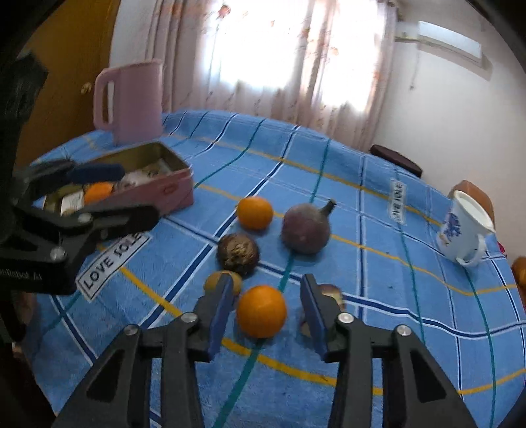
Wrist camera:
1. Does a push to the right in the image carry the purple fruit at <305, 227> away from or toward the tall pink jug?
Away from
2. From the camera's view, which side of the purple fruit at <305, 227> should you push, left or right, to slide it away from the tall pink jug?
Left
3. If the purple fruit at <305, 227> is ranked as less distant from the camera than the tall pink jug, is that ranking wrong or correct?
Correct
